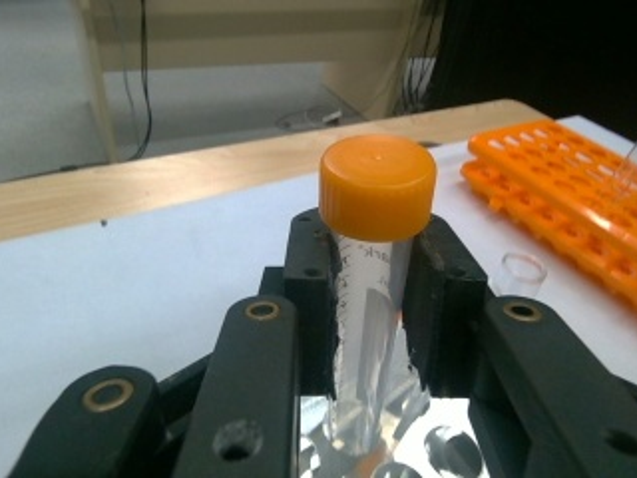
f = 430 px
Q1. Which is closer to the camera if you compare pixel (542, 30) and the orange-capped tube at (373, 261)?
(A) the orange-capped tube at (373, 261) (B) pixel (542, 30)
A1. (A) the orange-capped tube at (373, 261)

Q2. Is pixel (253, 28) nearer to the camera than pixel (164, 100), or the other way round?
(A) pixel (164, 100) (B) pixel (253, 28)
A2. (B) pixel (253, 28)

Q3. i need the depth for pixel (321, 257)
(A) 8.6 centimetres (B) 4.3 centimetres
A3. (A) 8.6 centimetres

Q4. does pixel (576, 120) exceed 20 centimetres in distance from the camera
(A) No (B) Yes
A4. (B) Yes

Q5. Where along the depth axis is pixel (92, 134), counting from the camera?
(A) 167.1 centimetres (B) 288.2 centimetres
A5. (A) 167.1 centimetres

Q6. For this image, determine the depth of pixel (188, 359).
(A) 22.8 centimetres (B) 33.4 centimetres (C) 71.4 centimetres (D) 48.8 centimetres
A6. (A) 22.8 centimetres

